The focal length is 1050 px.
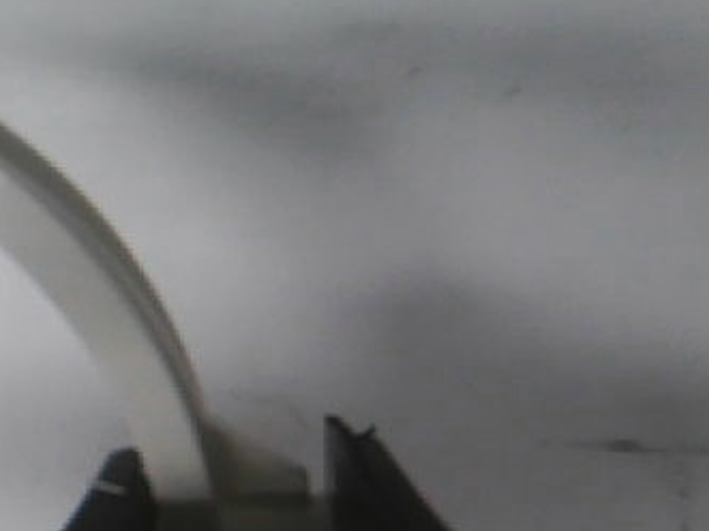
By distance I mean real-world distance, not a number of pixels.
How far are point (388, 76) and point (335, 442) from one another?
0.095 meters

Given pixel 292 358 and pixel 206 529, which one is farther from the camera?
pixel 292 358

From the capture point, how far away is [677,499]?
221 millimetres

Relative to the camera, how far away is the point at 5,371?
0.201 metres

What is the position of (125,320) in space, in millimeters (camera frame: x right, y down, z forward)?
(-22, 5, 102)

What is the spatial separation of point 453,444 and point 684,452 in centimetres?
4.6

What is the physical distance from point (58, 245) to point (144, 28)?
106mm

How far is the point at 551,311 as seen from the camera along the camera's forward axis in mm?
213

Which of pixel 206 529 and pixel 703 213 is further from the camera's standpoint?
pixel 703 213

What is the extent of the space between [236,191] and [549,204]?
61mm

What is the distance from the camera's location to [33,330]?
201mm

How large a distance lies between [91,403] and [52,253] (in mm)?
111

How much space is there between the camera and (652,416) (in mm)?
218

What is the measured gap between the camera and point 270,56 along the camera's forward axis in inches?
7.86

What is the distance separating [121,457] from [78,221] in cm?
2.6

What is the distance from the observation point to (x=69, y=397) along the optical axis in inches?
8.01

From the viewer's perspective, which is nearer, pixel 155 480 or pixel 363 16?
pixel 155 480

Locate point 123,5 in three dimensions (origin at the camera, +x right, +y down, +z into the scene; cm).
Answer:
(-4.4, -4.9, 19.5)

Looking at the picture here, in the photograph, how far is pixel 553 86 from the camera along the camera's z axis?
207mm

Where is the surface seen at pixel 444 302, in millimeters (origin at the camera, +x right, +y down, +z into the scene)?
(17, 7, 210)

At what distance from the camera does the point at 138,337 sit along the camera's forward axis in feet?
0.336
